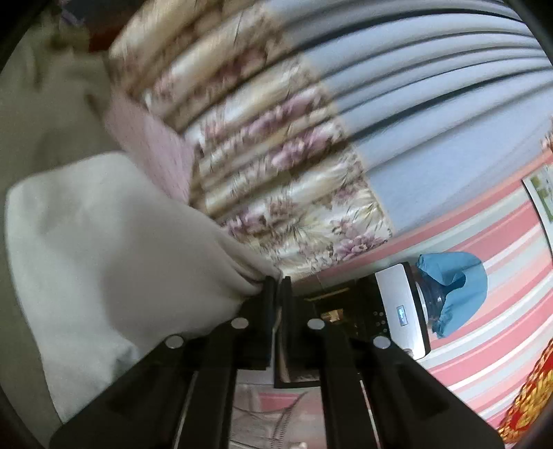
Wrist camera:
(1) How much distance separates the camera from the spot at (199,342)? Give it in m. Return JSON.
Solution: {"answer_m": 0.067}
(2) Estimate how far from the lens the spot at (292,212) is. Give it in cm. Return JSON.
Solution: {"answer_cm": 42.3}
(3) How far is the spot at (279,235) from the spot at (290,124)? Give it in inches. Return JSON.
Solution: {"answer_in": 12.3}
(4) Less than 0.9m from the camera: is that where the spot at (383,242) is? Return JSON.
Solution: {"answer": true}
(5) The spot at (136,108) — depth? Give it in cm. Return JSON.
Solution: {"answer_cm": 23.7}
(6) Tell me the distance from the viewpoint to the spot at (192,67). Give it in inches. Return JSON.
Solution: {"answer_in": 8.4}
